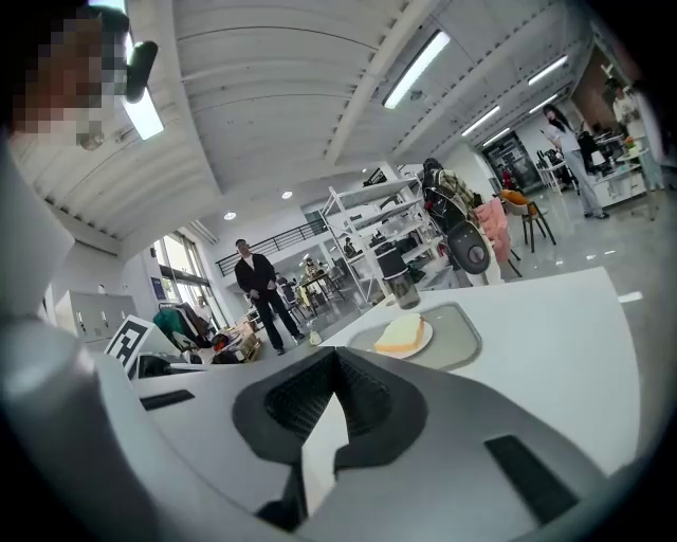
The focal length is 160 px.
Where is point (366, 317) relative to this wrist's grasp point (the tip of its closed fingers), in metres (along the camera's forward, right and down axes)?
(0.579, 0.137, 0.169)

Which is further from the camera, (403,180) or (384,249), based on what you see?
(403,180)

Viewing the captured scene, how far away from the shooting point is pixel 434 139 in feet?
9.892

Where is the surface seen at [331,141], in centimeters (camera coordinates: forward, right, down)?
(225.0, -9.3, -208.8)

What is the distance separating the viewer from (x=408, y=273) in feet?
1.776

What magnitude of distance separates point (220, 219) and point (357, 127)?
17.429 feet

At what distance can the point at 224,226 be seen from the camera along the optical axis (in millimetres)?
4935

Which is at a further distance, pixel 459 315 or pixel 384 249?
pixel 384 249

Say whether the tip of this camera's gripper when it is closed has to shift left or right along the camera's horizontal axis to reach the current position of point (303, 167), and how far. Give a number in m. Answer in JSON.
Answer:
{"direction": "left", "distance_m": 0.587}

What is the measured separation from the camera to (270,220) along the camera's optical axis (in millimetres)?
5395

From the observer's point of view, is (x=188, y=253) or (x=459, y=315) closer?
(x=459, y=315)

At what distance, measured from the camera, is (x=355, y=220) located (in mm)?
2019

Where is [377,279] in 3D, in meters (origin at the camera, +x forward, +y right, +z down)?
(2.120, 0.539, 0.176)

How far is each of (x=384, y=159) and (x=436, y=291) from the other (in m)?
3.755

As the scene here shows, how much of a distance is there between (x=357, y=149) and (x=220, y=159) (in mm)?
2439

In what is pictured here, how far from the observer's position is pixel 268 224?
5372 mm

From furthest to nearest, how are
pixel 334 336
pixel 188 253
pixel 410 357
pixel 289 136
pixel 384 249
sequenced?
1. pixel 188 253
2. pixel 289 136
3. pixel 334 336
4. pixel 384 249
5. pixel 410 357

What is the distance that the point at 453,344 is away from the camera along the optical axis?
27.1 centimetres

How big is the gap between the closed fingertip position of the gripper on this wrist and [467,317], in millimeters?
390

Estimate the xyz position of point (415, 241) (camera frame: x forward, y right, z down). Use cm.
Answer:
(307.9, 160.6, -51.9)

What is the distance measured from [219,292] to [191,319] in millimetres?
3198

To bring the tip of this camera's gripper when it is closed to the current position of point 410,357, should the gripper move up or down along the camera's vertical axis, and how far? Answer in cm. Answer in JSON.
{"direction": "down", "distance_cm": 14.9}

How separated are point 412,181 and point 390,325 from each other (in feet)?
10.853

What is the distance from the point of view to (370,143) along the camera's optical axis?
2.707 meters

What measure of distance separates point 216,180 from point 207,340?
271.1cm

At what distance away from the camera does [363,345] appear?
1.529 ft

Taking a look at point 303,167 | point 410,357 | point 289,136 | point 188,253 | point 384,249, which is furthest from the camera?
point 188,253
